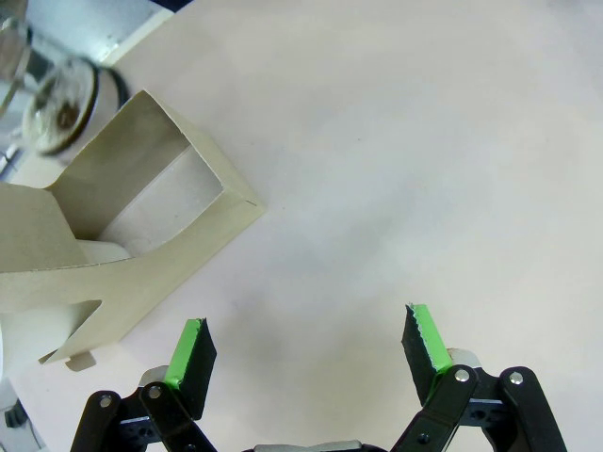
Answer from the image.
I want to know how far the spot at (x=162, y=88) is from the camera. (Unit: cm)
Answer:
27.6
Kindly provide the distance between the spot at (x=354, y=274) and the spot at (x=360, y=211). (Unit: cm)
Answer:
4.5
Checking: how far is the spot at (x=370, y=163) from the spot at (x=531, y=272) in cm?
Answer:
15.2
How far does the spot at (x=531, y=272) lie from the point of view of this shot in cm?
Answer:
22.0
